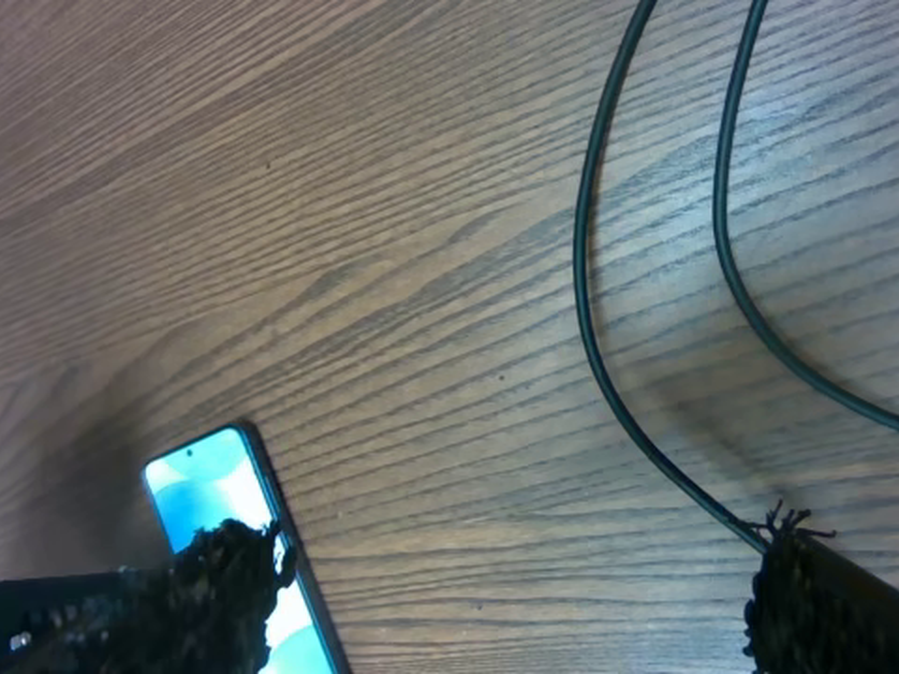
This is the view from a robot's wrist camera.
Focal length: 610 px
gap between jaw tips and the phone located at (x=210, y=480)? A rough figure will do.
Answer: About 0.25m.
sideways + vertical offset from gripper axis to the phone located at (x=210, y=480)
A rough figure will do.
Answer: 0.15m left, 0.12m down.
